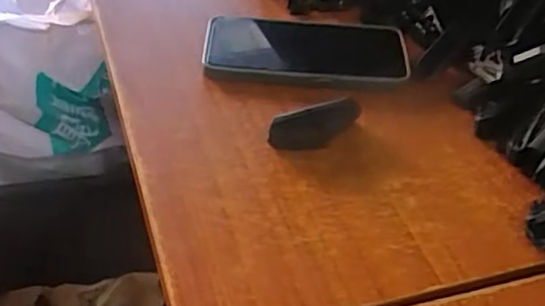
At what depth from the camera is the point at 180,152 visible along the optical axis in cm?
46.3

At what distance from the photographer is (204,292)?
0.371m

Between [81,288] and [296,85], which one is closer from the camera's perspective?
[296,85]

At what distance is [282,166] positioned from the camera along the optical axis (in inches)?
17.94

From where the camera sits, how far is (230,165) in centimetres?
45.3

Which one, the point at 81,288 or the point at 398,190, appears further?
the point at 81,288

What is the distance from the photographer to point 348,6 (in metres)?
0.619

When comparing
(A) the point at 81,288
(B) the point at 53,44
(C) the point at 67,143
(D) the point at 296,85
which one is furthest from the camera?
(A) the point at 81,288

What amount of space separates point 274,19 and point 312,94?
0.347 ft

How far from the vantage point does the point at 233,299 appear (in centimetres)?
36.8

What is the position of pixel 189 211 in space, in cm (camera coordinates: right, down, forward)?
(-5.4, 3.8, 41.7)

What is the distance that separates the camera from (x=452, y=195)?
450mm

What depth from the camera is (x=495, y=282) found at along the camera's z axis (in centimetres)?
40.0

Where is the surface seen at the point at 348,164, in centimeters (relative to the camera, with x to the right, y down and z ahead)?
(5.4, 0.8, 46.2)

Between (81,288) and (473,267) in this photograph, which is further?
(81,288)

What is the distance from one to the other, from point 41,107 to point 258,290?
517 millimetres

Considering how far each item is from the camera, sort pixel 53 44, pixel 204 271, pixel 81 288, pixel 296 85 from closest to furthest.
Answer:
pixel 204 271 < pixel 296 85 < pixel 53 44 < pixel 81 288

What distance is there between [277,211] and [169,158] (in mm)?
90

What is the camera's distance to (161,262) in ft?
1.269

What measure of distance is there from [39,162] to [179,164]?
527mm

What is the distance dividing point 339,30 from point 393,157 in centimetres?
15.5

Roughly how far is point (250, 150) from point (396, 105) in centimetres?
13.3

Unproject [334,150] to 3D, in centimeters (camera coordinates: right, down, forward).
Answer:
(4.5, -0.2, 47.2)
